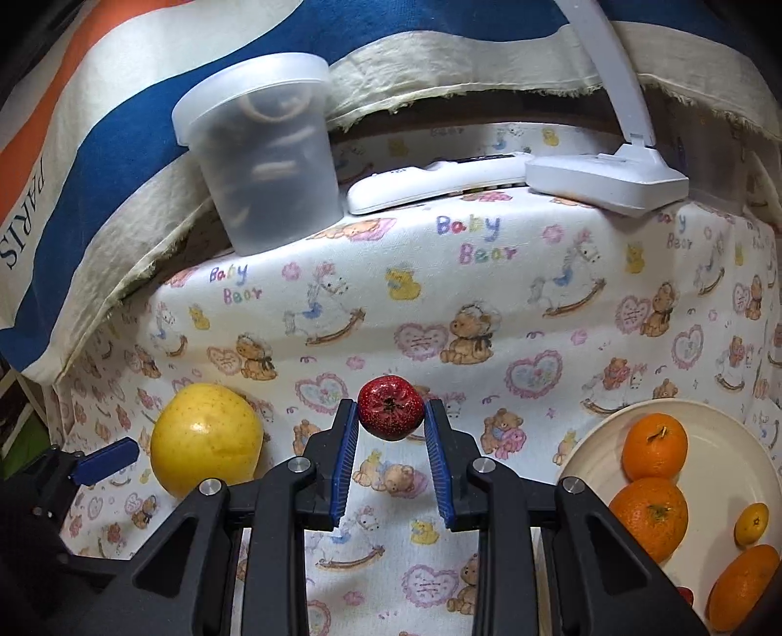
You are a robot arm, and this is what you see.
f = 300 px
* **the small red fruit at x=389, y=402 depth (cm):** 11.7
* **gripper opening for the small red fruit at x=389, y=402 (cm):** 2.6
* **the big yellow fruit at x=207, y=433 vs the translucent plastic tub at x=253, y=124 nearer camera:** translucent plastic tub
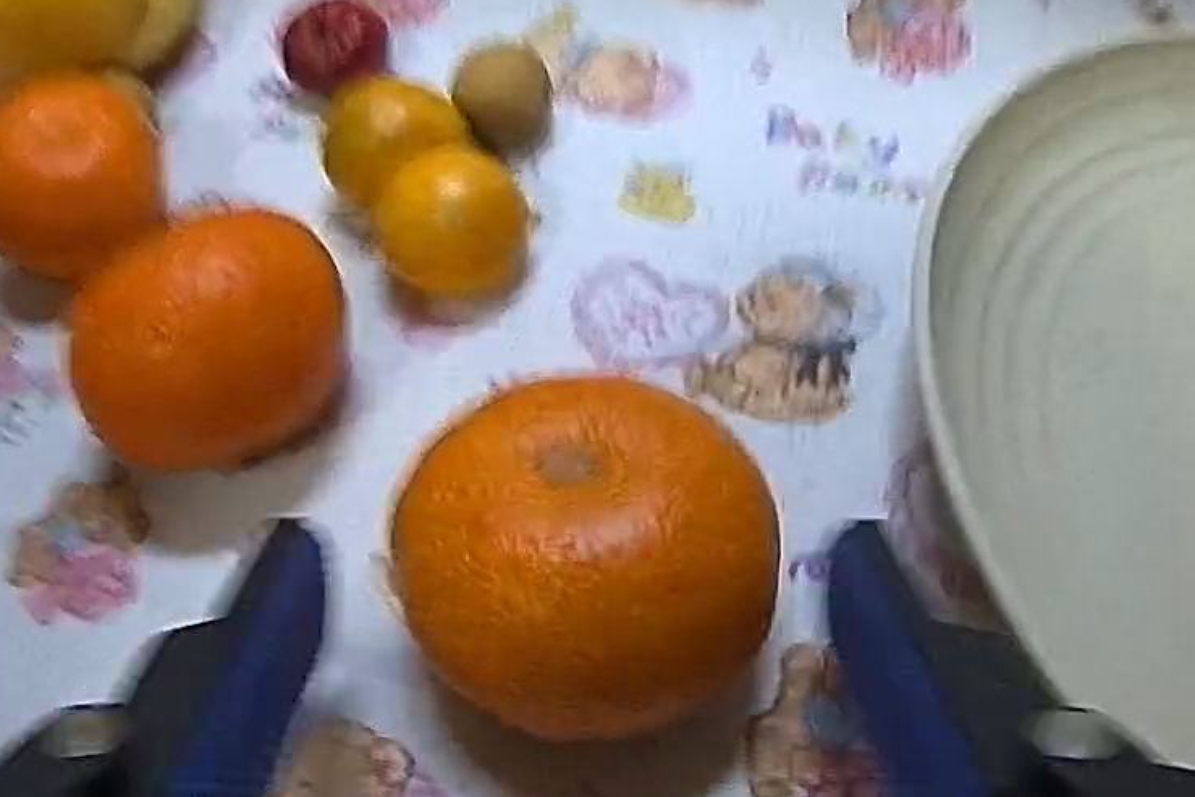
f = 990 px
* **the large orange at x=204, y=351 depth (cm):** 14.0
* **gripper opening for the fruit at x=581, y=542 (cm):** 4.8
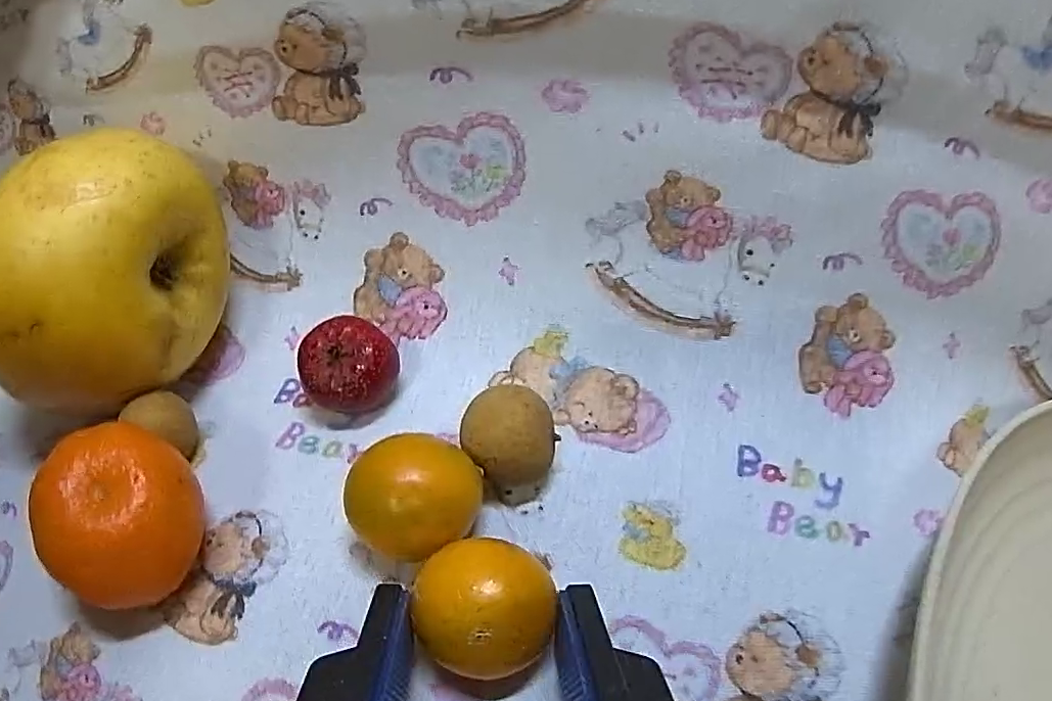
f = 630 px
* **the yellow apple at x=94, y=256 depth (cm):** 12.7
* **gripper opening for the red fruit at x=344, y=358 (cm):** 2.8
